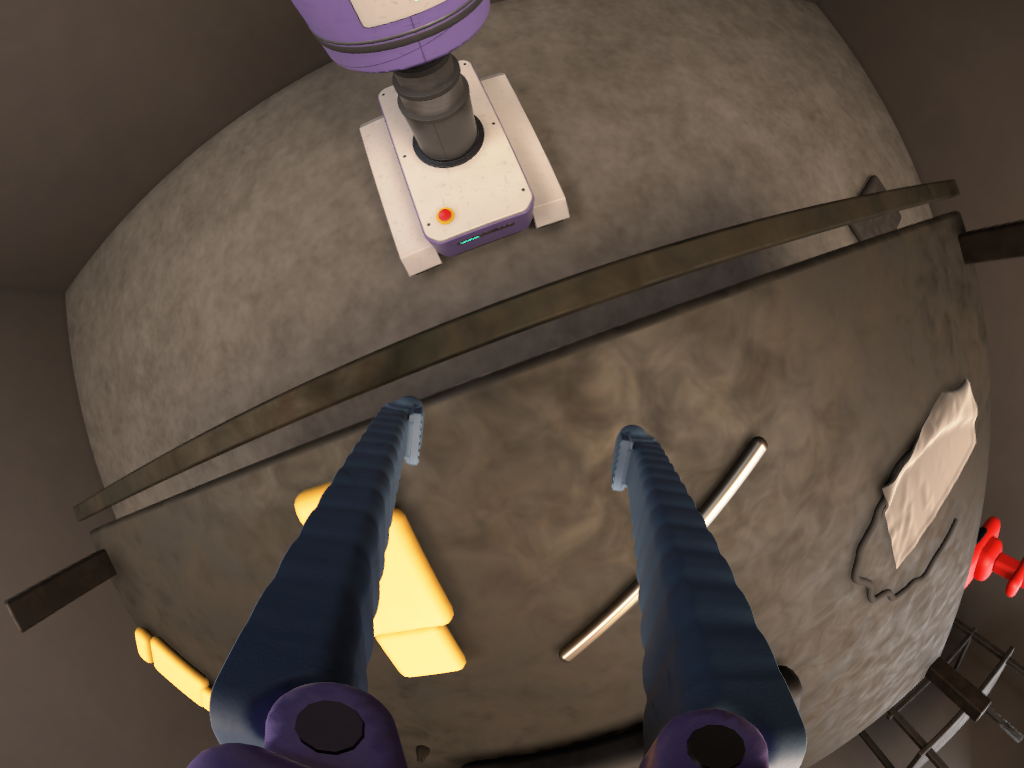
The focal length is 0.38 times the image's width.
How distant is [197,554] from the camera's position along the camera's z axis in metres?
0.41

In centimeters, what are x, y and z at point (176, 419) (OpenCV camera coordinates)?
(-144.7, 15.3, 123.1)

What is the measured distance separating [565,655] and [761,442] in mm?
339

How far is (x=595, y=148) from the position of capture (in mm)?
1113

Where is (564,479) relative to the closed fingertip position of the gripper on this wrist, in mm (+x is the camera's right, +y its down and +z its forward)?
(49, 53, 89)

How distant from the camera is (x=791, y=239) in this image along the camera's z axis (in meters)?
0.35

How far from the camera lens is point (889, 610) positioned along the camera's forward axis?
40.6cm

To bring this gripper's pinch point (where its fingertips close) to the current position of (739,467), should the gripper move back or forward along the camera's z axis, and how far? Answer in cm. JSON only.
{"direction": "forward", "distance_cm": 6.7}

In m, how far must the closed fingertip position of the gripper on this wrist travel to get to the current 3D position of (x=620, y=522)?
0.18

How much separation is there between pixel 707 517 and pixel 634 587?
11.4cm

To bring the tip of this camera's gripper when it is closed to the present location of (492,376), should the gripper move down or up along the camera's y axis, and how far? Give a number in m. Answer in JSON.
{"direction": "up", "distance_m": 0.052}

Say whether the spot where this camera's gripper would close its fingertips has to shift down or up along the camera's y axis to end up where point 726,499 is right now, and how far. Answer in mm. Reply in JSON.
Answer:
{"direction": "down", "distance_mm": 81}

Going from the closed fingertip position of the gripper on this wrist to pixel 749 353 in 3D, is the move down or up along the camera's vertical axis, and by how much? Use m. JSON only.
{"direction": "up", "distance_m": 0.079}

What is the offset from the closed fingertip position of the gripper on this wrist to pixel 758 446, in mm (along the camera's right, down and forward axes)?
(264, 23, 62)

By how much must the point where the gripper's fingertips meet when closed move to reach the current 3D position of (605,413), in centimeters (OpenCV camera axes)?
(8.8, -1.5, 8.2)

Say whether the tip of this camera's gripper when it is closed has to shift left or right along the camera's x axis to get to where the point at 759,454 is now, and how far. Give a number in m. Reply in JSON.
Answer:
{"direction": "right", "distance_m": 0.265}

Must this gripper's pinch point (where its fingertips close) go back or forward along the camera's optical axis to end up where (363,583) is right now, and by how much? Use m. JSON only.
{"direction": "back", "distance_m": 0.223}

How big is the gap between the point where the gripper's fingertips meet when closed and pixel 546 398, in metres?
0.09

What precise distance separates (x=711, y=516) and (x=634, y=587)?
117mm

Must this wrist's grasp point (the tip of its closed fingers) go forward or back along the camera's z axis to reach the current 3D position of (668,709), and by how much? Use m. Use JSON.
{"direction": "back", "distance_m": 0.245}
